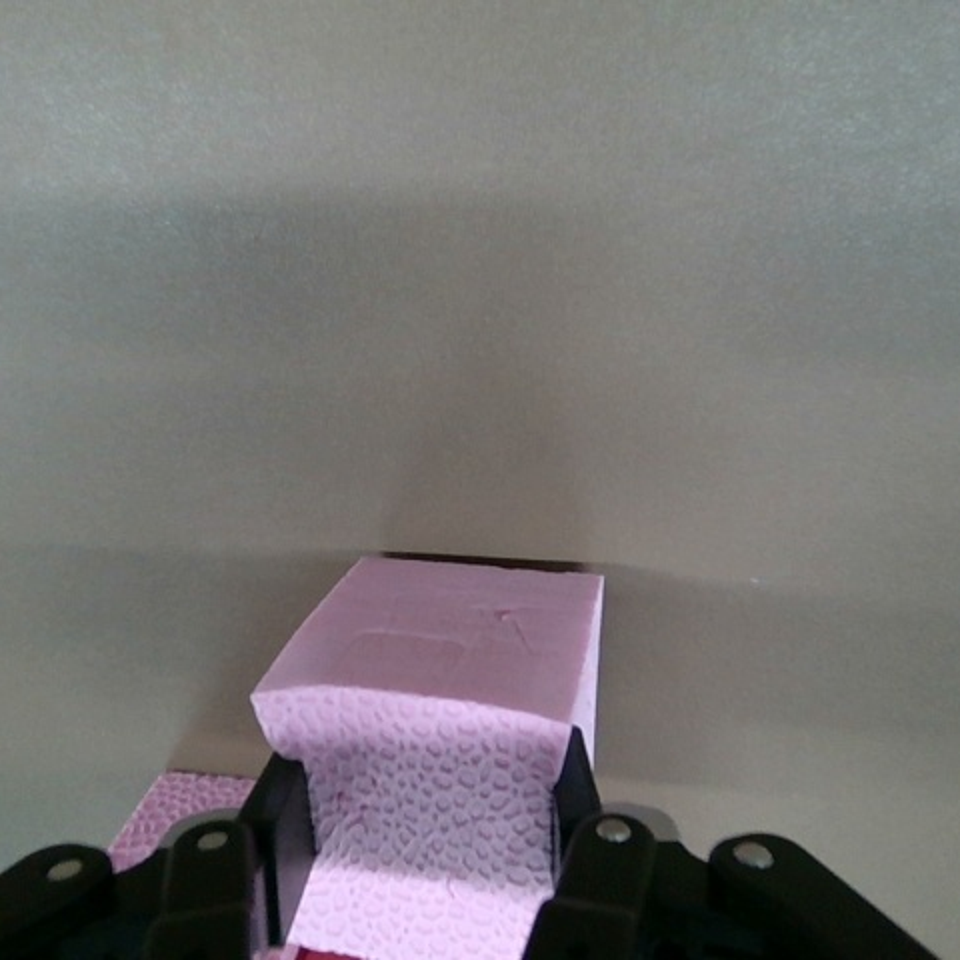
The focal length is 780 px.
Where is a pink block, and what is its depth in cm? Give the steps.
Position in the image: (427, 695)
Endpoints: (281, 752), (558, 771)
Size in pixels = √((558 - 281)² + (771 - 752)²) = 278 px
Actual size ≈ 5.0 cm
Distance from the camera = focal length × actual size / size in pixels = 780 × 5.0 / 278 = 14.0 cm
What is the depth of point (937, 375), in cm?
16.4
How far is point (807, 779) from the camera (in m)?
0.203
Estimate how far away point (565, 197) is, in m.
0.161
